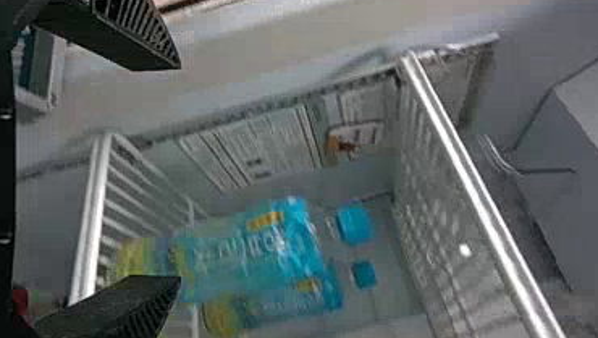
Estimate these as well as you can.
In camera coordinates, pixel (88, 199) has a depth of 28.7 cm.
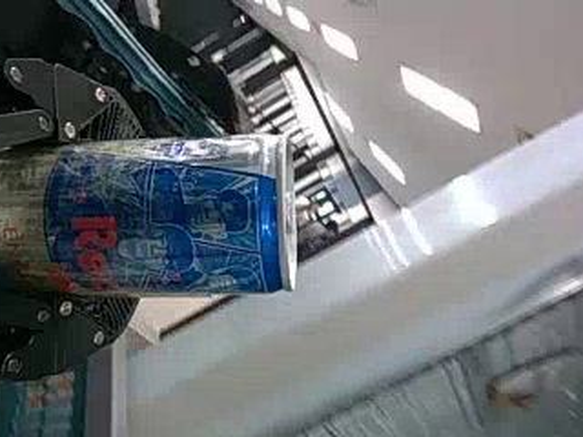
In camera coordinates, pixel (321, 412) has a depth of 25.7 cm.
